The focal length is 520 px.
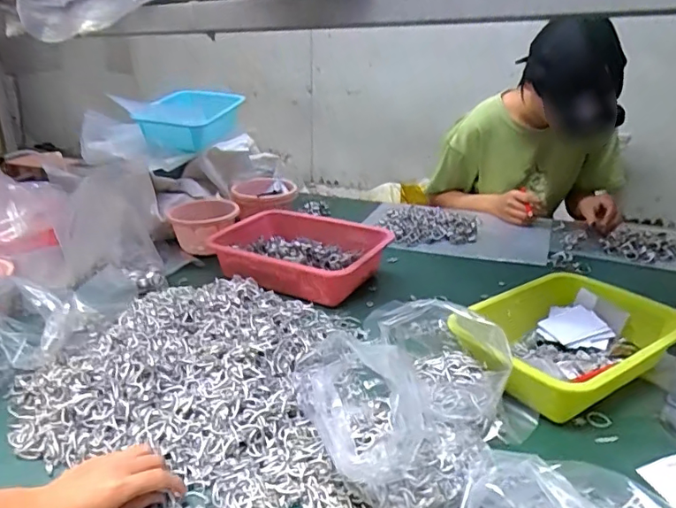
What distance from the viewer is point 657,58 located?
4.942ft

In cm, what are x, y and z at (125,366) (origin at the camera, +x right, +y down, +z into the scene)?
(-25.7, 13.6, 61.0)

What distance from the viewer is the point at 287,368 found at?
650 mm

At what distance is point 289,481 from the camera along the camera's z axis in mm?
516

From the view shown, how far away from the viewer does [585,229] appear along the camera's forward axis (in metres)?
1.131

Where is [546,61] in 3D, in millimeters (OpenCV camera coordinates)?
(387, -359, 999)

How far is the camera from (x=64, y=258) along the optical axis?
0.936 m

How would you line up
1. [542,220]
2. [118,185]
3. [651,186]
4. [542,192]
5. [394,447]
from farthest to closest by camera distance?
[651,186]
[542,192]
[542,220]
[118,185]
[394,447]

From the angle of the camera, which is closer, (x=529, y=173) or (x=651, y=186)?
(x=529, y=173)

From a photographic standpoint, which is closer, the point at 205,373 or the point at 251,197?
the point at 205,373

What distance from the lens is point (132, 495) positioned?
0.437 metres

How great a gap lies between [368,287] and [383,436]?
44.7cm

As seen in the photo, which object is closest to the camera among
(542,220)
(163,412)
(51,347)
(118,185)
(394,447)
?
(394,447)

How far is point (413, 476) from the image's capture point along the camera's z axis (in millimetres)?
465

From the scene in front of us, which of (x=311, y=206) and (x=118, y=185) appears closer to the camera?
(x=118, y=185)

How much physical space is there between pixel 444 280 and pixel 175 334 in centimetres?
54.6

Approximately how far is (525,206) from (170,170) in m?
0.758

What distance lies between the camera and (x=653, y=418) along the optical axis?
61.3 cm

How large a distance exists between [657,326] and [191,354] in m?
0.608

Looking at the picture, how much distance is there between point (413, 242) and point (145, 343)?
2.015 ft

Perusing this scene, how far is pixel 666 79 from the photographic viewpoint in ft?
5.137

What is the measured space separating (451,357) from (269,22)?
18.18 inches

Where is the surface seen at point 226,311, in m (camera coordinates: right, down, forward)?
(-0.159, 0.081, 0.731)
